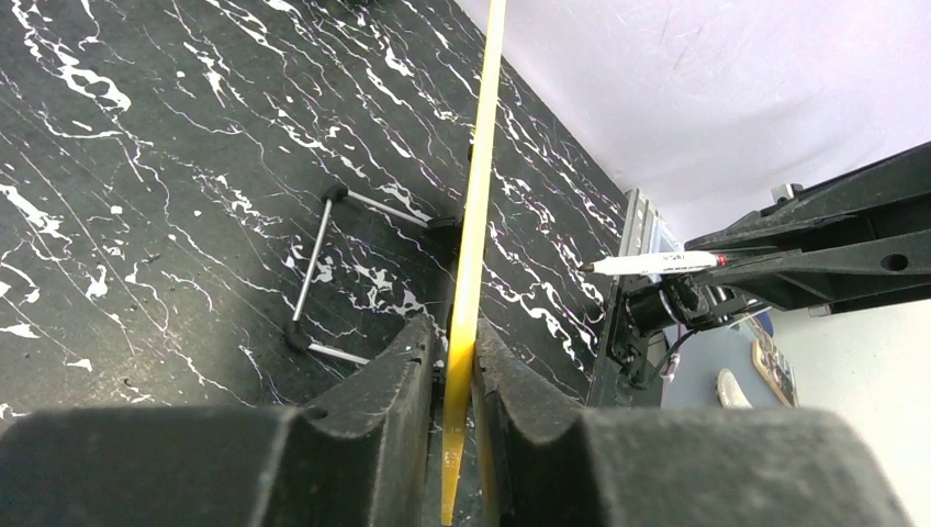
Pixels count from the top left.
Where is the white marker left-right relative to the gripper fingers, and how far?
116 mm right.
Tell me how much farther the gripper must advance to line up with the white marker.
68 mm.
